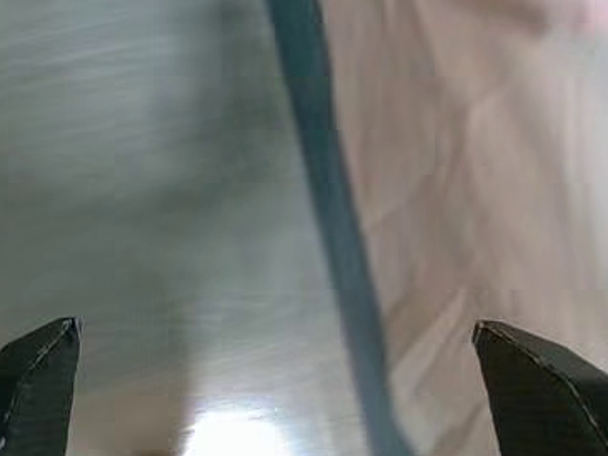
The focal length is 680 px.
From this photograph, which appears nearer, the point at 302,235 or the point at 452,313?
the point at 452,313

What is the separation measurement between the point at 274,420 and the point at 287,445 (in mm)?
26

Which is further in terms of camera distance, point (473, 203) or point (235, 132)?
point (235, 132)

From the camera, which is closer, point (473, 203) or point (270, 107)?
point (473, 203)

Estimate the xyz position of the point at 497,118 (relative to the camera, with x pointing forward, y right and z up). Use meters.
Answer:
(0.258, 0.070, 0.040)

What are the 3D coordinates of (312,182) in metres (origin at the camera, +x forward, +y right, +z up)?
(0.637, 0.006, 0.042)

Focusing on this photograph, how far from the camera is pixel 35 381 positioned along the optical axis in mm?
84

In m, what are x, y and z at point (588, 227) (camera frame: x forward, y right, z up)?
(0.236, 0.094, 0.000)

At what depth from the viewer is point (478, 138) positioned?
0.266 meters

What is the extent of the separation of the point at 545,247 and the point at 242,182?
1.418ft

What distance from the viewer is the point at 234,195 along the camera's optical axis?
64.8 centimetres

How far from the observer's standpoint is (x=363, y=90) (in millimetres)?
357

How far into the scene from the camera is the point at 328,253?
617 millimetres

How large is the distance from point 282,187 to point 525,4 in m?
0.414

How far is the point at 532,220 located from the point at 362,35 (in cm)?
14.5

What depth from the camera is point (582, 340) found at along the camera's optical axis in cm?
23.6

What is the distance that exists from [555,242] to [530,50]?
6.8cm

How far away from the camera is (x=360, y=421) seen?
2.059 ft

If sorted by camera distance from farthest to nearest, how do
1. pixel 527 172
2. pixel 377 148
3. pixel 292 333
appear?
pixel 292 333 > pixel 377 148 > pixel 527 172

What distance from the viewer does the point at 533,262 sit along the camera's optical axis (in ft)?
0.818

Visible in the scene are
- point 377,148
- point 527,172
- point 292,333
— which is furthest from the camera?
point 292,333

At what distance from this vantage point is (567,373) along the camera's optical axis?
0.091 m

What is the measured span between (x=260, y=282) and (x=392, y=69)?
354 mm
